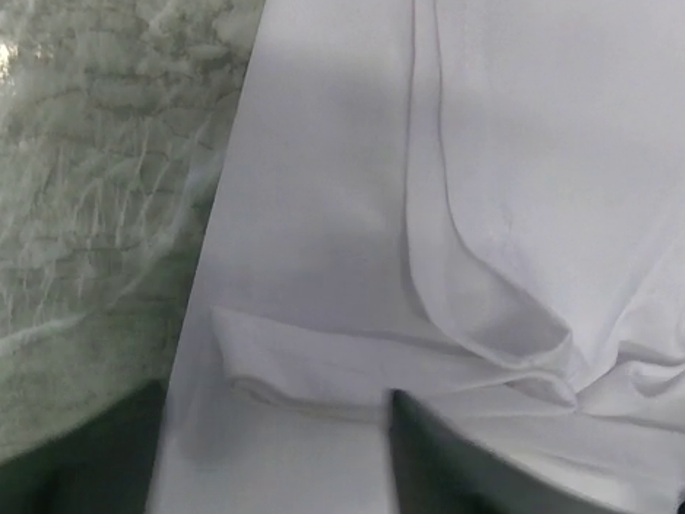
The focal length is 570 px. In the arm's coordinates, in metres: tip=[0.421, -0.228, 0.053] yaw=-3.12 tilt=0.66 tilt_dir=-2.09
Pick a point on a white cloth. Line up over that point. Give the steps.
White cloth: at (490, 175)
Going straight down, the gripper lands at: (246, 365)
Gap right in the picture ≈ 0.086 m
Gap up in the picture ≈ 0.054 m
Picture right, in the arm's axes = (cos(yaw), sin(yaw)) = (cos(-3.12), sin(-3.12)) = (-1.000, -0.022)
Picture up, in the arm's axes = (-sin(yaw), cos(yaw)) = (0.022, -1.000)
Move = gap right × picture right + gap up × picture up = 0.086 × (-1.000, -0.022) + 0.054 × (0.022, -1.000) = (-0.085, -0.056) m
Goal = tip + move = (0.421, -0.228) + (-0.085, -0.056) = (0.336, -0.284) m
Distance to move = √((-0.085)² + (-0.056)²) = 0.102 m
Already lined up (within 0.02 m)? 0.102 ≥ 0.02, so no
